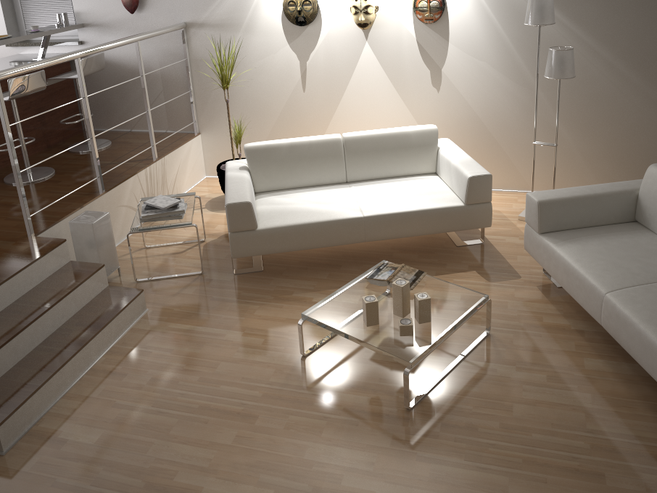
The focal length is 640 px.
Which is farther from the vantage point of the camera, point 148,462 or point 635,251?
point 635,251

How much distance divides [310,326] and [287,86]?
2.59m

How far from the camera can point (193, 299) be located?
162 inches

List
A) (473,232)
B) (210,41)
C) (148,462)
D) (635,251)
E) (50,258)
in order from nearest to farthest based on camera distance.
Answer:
(148,462)
(635,251)
(50,258)
(473,232)
(210,41)

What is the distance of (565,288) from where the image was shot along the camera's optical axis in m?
3.58

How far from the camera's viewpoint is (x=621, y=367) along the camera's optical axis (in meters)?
3.29

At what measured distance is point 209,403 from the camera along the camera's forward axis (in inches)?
127

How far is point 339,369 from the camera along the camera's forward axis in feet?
11.2

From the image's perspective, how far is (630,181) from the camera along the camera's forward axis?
3918 mm

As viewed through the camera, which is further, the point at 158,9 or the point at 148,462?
the point at 158,9

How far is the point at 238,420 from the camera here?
3.11 metres

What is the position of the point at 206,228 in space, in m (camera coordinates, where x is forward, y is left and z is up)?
(5.10, 0.98, 0.15)

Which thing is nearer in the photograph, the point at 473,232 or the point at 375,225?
the point at 375,225

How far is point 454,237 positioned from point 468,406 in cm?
177

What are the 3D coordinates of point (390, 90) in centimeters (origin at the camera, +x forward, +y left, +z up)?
(530, -53, 132)

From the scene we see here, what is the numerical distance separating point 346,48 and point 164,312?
2681 millimetres

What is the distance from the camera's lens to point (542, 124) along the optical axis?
16.7 feet

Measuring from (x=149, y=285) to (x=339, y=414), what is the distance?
5.95 ft

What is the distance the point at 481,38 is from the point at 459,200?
1.48m

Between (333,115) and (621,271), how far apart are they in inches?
116

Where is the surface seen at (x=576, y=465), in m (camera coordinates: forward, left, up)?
(2.76, -1.01, -0.88)

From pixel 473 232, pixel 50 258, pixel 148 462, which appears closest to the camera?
pixel 148 462

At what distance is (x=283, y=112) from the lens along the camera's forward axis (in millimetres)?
5662
